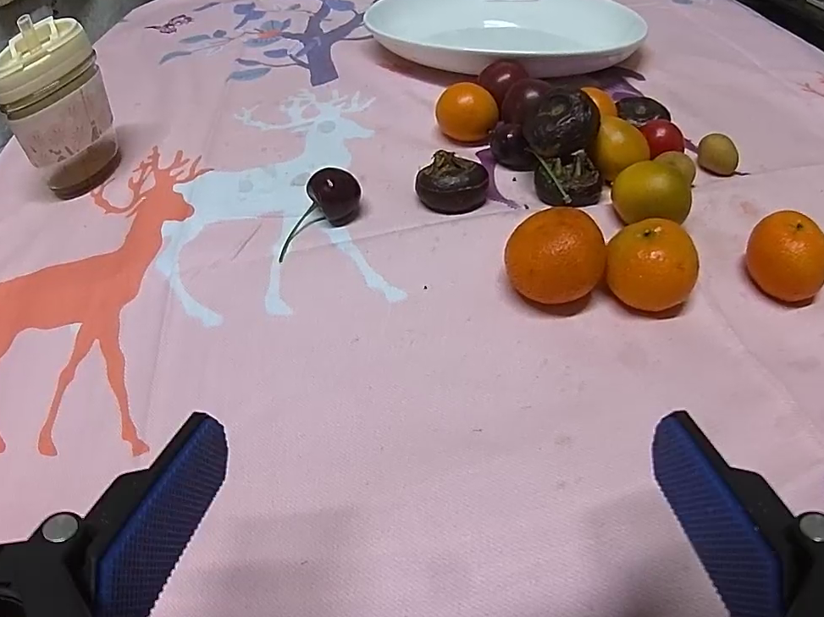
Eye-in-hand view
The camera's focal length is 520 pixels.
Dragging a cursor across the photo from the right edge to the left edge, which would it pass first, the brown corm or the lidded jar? The brown corm
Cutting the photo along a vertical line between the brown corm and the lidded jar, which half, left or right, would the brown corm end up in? Right
